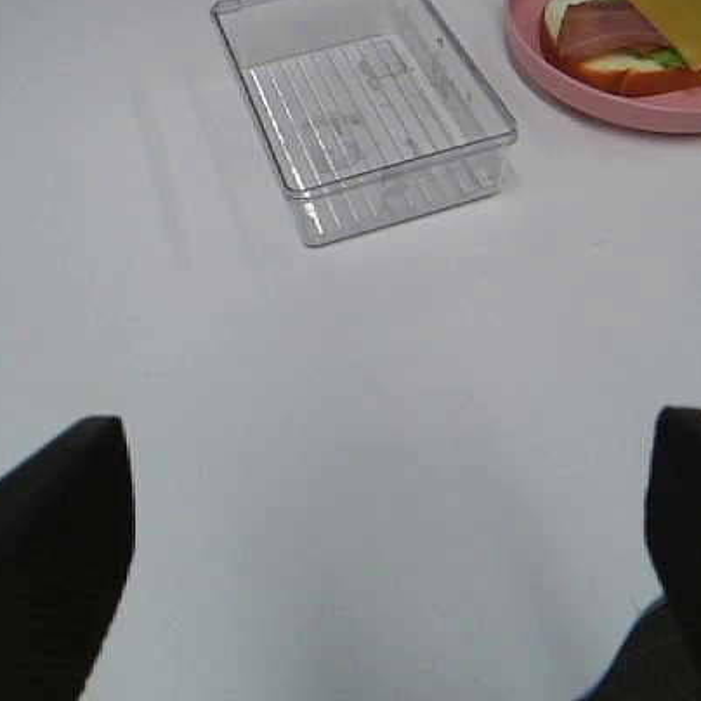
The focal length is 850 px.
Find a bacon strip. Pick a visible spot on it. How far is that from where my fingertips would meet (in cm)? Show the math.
Where the fingertips would meet: at (386, 471), depth ~ 12.1 cm
Bacon strip: at (596, 28), depth ~ 54.2 cm
Forward = object depth - fingertip depth = 54.2 - 12.1 = 42.1 cm
Right of the fingertips ~ 13.2 cm
Down from the fingertips ~ -17.0 cm
Total distance = sqrt(forward**2 + right**2 + down**2) = sqrt(42.1**2 + 13.2**2 + (-17.0)**2) = 47.3 cm
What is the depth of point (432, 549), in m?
0.36
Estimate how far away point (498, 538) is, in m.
0.36
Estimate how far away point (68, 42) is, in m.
0.61
